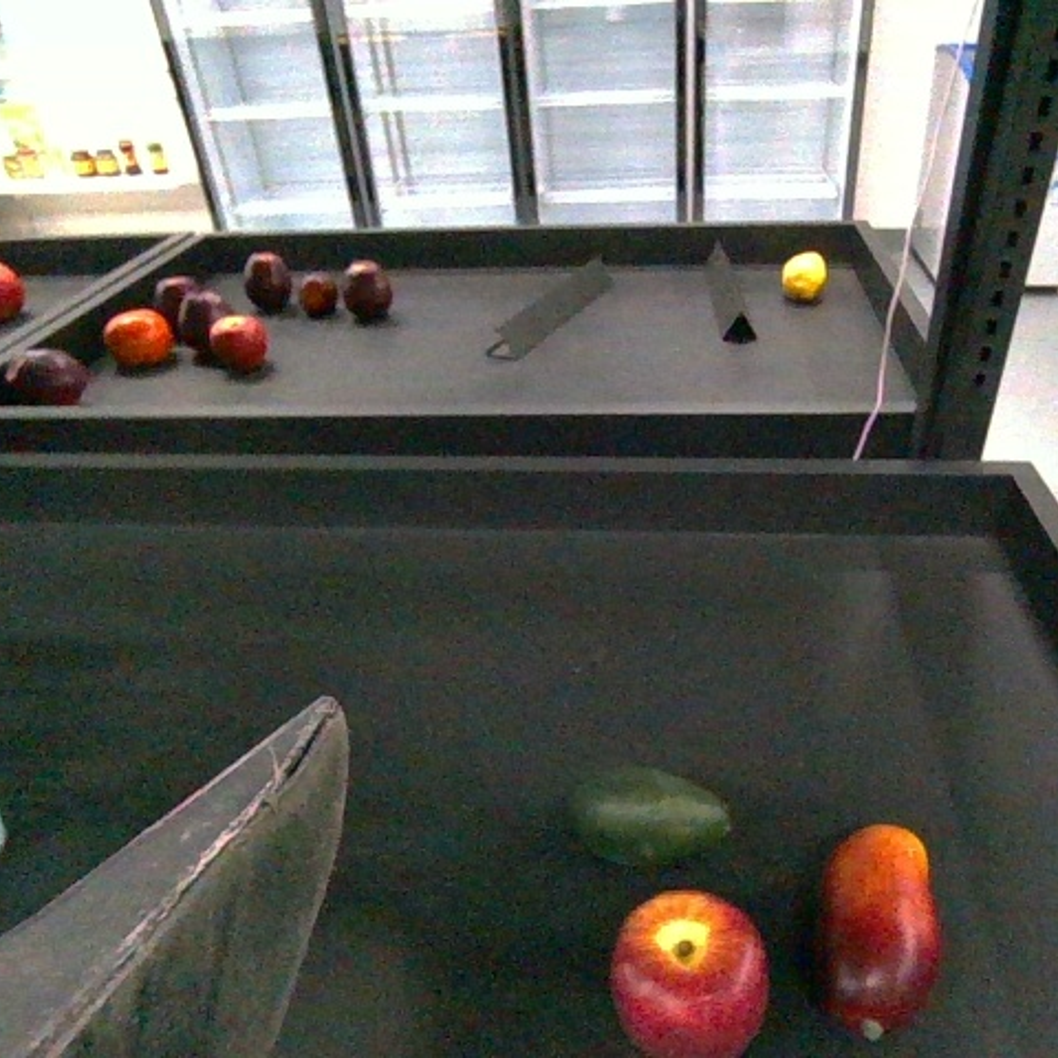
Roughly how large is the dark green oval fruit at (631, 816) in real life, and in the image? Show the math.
True size ≈ 9.6 cm
Opposite edges: (571, 816), (728, 816)
Size in pixels = 728 - 571 = 157 px
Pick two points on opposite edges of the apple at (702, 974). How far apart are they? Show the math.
True size ≈ 7.8 cm
Opposite edges: (611, 974), (768, 974)
Size in pixels = 768 - 611 = 157 px
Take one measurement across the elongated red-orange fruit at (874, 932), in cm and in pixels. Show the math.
True size ≈ 6.4 cm
Opposite edges: (818, 932), (940, 932)
Size in pixels = 940 - 818 = 122 px
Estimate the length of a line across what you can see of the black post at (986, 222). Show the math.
True size ≈ 7.0 cm
Opposite edges: (951, 214), (1035, 235)
Size in pixels = sqrt((1035 - 951)^2 + (235 - 214)^2) = 87 px
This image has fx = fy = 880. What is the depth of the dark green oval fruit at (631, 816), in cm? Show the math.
Distance from the camera = focal length * true size / size in pixels = 880 * 9.6 / 157 = 53.8 cm
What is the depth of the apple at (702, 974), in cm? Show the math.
Distance from the camera = focal length * true size / size in pixels = 880 * 7.8 / 157 = 43.7 cm
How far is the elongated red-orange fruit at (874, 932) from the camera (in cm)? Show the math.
Distance from the camera = focal length * true size / size in pixels = 880 * 6.4 / 122 = 46.2 cm
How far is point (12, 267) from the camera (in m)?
1.666
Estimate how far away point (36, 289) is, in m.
1.558
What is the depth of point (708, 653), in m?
0.717
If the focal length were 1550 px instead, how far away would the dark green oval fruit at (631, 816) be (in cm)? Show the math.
Distance from the camera = focal length * true size / size in pixels = 1550 * 9.6 / 157 = 94.8 cm
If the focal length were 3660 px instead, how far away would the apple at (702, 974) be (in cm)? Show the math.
Distance from the camera = focal length * true size / size in pixels = 3660 * 7.8 / 157 = 181.8 cm
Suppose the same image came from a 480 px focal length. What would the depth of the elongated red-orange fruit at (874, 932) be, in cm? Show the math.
Distance from the camera = focal length * true size / size in pixels = 480 * 6.4 / 122 = 25.2 cm
